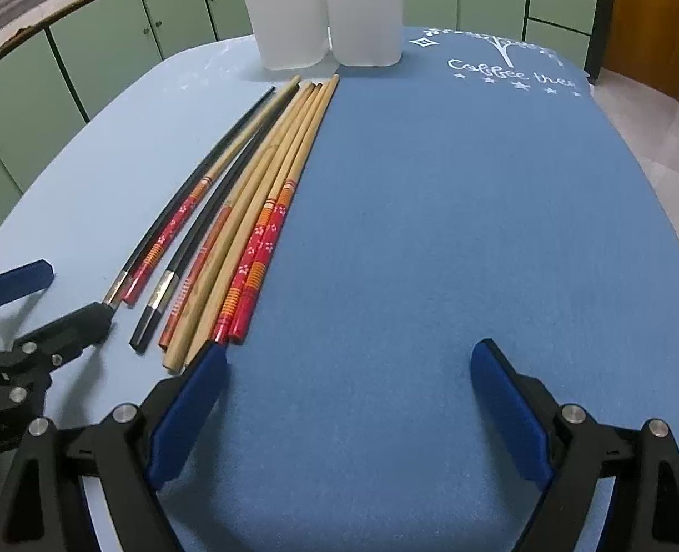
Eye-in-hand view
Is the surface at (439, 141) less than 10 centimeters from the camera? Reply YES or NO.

NO

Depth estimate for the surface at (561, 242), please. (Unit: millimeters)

138

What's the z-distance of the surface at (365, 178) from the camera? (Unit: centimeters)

17.6

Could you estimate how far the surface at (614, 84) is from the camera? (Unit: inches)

50.6

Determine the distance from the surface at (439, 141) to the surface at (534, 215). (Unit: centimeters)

7.5

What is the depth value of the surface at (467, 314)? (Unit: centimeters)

12.5

